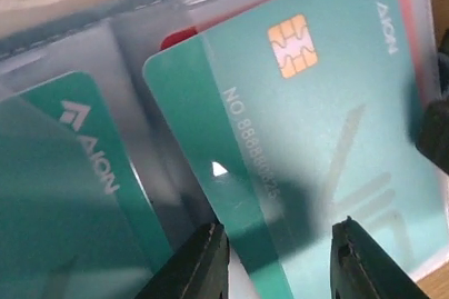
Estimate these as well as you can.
**move needed by the fingertips to reach the teal credit card at pixel 291,107, gripper frame**
0.2 cm to the right; 3.1 cm up; 0.7 cm forward.

